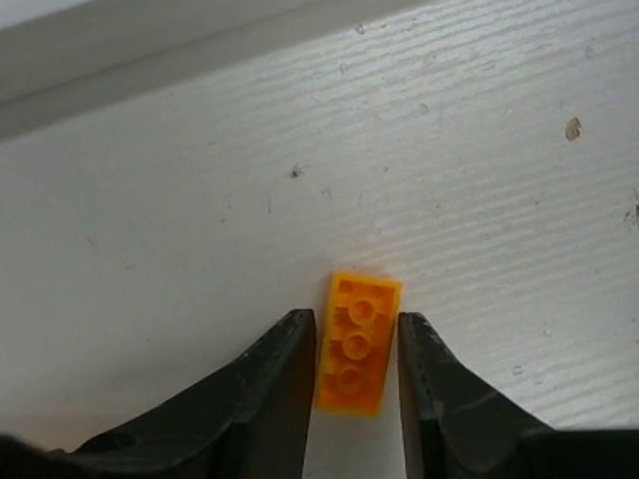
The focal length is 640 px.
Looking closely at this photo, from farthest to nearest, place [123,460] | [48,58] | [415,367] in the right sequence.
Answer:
[48,58]
[415,367]
[123,460]

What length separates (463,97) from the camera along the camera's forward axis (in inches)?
6.10

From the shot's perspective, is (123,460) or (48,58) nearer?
(123,460)

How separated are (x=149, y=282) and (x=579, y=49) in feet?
0.39

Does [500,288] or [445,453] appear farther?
[500,288]

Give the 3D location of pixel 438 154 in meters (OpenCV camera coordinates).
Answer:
(0.029, -0.021, 0.155)

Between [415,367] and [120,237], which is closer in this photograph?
[415,367]

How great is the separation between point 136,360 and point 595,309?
0.11m

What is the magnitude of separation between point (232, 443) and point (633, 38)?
0.465 feet

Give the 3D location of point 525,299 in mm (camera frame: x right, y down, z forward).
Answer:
(52, 15, 156)

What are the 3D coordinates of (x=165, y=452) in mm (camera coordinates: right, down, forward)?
(-17, 23, 72)

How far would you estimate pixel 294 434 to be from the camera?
11.8 cm

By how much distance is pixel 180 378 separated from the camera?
155mm

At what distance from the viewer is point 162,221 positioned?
0.505 feet

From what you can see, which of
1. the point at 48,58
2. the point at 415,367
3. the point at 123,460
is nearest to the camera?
the point at 123,460

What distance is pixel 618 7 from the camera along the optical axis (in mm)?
156

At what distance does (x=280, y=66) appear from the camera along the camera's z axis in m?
0.15

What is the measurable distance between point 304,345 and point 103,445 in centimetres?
5.9

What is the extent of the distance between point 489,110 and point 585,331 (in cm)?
6.1

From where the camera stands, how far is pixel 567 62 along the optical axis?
0.510 ft

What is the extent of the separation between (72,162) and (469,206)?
9.4cm

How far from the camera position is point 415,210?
155mm

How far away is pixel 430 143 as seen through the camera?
0.15 meters
